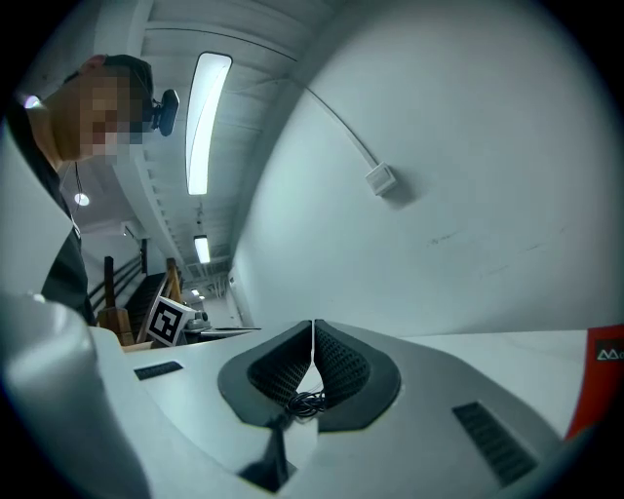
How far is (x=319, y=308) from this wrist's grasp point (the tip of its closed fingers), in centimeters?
85.3

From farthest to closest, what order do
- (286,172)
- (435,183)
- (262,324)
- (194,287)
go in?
(194,287) > (262,324) > (286,172) > (435,183)

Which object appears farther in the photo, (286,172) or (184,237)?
(184,237)

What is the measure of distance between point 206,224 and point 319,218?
226.5 cm

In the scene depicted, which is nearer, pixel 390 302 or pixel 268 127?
pixel 390 302

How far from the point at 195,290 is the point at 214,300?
2.100ft

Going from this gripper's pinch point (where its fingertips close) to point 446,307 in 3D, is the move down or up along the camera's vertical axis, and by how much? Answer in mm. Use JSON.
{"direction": "down", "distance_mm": 140}

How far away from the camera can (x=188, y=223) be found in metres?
1.885

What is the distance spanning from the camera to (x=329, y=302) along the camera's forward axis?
31.90 inches

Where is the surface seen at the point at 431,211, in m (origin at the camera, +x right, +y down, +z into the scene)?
(0.368, -0.118, 0.380)

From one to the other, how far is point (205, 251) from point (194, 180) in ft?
5.439

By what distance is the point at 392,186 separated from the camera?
1.478 feet

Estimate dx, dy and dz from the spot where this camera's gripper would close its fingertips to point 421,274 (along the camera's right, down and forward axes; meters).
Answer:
(0.372, 0.034, 0.322)

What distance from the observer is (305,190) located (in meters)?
0.819

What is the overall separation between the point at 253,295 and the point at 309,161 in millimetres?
2012

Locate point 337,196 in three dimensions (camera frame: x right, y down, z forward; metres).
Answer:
(0.113, -0.242, 0.654)

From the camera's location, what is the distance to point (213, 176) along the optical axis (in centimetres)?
141.8

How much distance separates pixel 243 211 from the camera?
1843 millimetres

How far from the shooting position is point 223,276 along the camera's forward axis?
3566 mm

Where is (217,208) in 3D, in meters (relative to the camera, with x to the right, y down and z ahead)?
(-1.419, -0.605, 1.929)

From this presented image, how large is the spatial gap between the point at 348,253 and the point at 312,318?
58.1 cm

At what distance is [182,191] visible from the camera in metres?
1.359

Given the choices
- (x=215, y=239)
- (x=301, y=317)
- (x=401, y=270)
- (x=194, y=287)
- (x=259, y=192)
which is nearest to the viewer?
(x=401, y=270)

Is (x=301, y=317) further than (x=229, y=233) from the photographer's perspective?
No

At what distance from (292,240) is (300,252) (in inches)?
4.85

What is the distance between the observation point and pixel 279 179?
103.0 centimetres

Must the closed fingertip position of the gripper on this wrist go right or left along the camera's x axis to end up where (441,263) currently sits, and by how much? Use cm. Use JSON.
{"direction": "right", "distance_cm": 40.8}
